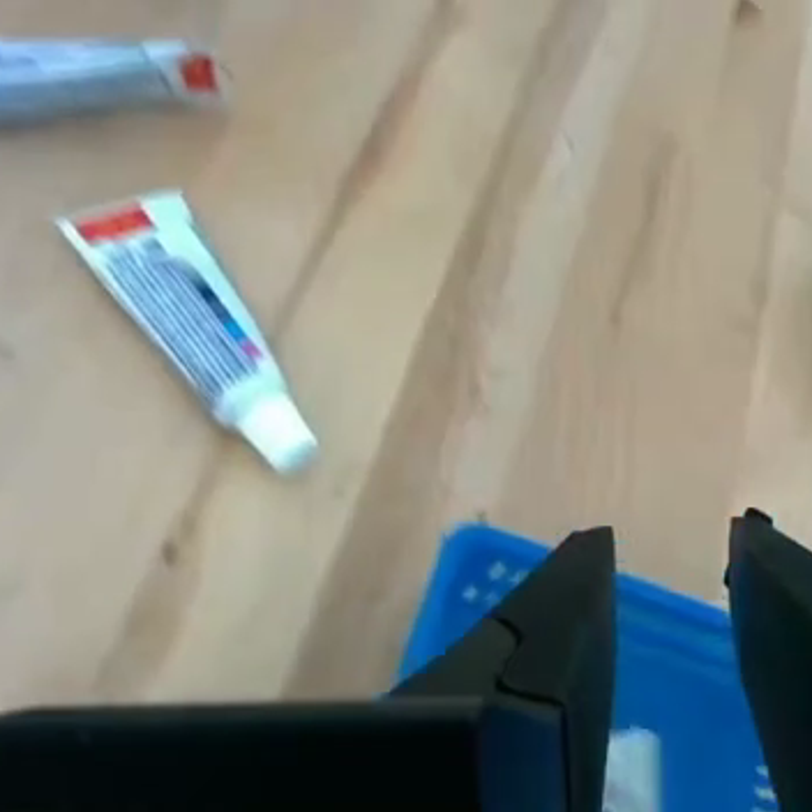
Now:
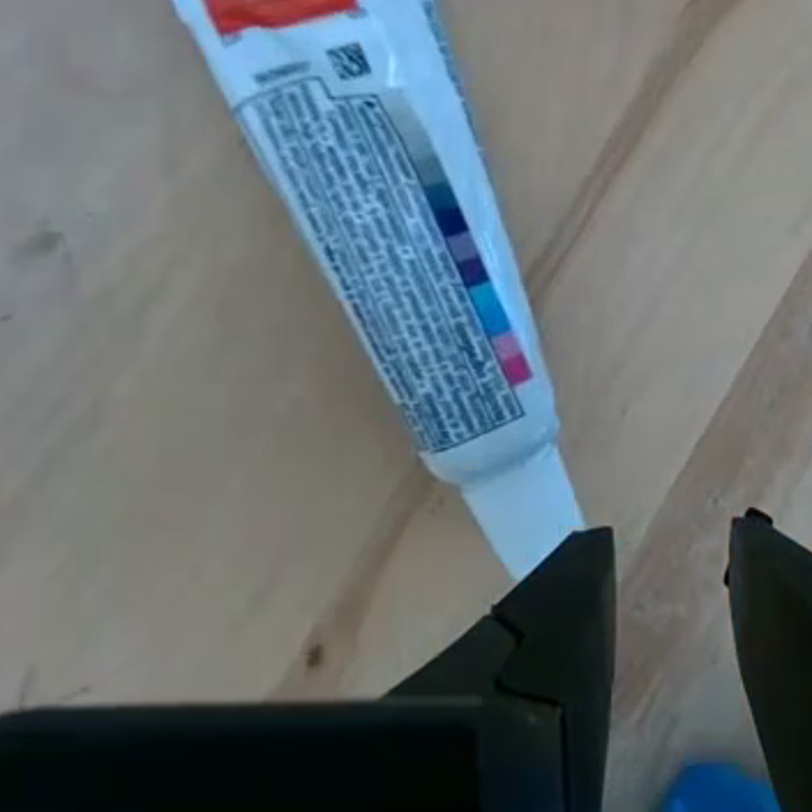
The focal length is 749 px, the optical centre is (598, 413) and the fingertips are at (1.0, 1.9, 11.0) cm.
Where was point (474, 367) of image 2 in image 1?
[230, 354]
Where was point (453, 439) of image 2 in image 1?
[222, 387]
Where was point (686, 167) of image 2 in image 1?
[346, 276]
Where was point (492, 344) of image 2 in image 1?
[239, 345]
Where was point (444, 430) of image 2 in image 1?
[219, 386]
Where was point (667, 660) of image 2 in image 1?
[405, 546]
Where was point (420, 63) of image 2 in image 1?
[189, 244]
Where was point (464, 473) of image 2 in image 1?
[234, 411]
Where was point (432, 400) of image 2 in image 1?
[209, 371]
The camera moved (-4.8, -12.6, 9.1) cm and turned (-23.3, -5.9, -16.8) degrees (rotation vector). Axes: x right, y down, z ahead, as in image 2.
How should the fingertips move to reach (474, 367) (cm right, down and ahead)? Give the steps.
Same point in image 1: (230, 354)
Lens distortion: small
Corrected for the turn = (230, 354) rotated by (23.3, 5.9, 16.8) degrees = (357, -78)
Parallax in y = -78 − 367 = -445 px
Pixels from centre = -78 − 413 = -491 px
Depth = (focal length × move down − pixels from centre × move ahead) ÷ parallax = (749 × (-12.6) − (-491) × 9.1) ÷ (-445) = (-9437.4 − (-4468.1)) ÷ (-445) = -4969.3 ÷ (-445) = 11.2 cm
Right of the camera = (x − centre x) × depth ÷ focal length = (474 − 598) × 11.2 ÷ 749 = -1.9 cm
Down from the camera = (y − centre y) × depth ÷ focal length = (367 − 413) × 11.2 ÷ 749 = -0.7 cm
Offset = (right, down, depth) − fingertips = (-1.9, -0.7, 11.2) − (1.0, 1.9, 11.0) = (-2.9, -2.6, 0.2) cm
Is that point where the fingertips would close? no
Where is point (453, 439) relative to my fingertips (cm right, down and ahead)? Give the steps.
Same point in image 1: (222, 387)
Lens distortion: small
Corrected for the turn = (222, 387) rotated by (23.3, 5.9, 16.8) degrees = (344, -40)
Parallax in y = -40 − 439 = -479 px
Pixels from centre = -40 − 413 = -453 px
Depth = (focal length × move down − pixels from centre × move ahead) ÷ parallax = (749 × (-12.6) − (-453) × 9.1) ÷ (-479) = (-9437.4 − (-4122.3)) ÷ (-479) = -5315.1 ÷ (-479) = 11.1 cm
Right of the camera = (x − centre x) × depth ÷ focal length = (453 − 598) × 11.1 ÷ 749 = -2.1 cm
Down from the camera = (y − centre y) × depth ÷ focal length = (439 − 413) × 11.1 ÷ 749 = 0.4 cm
Offset = (right, down, depth) − fingertips = (-2.1, 0.4, 11.1) − (1.0, 1.9, 11.0) = (-3.1, -1.5, 0.1) cm
Is that point where the fingertips would close? maybe
